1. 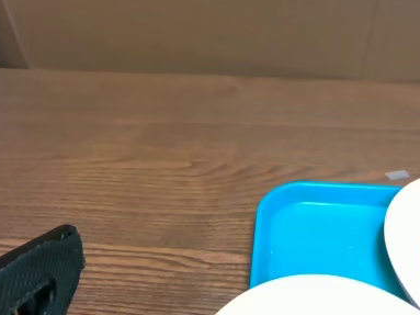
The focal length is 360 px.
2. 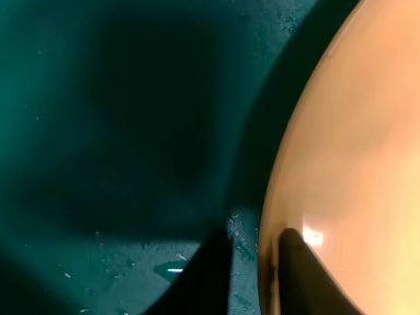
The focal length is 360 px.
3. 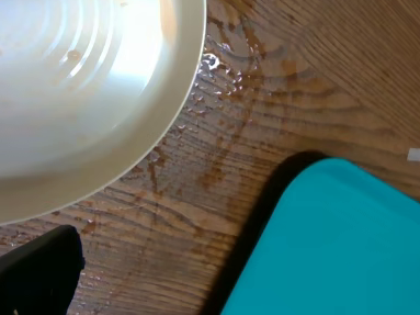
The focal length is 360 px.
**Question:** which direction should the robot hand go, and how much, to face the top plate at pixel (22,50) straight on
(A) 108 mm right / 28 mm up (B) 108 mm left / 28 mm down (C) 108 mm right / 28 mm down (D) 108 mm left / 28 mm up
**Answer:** D

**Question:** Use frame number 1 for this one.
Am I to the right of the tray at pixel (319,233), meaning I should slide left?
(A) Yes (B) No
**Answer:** B

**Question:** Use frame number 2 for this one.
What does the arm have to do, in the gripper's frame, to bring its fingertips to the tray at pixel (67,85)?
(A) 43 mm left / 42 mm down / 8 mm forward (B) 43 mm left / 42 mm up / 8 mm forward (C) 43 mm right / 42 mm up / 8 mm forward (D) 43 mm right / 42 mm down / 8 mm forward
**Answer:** B

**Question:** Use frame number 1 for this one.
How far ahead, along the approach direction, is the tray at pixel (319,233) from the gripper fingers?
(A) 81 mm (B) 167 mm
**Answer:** B

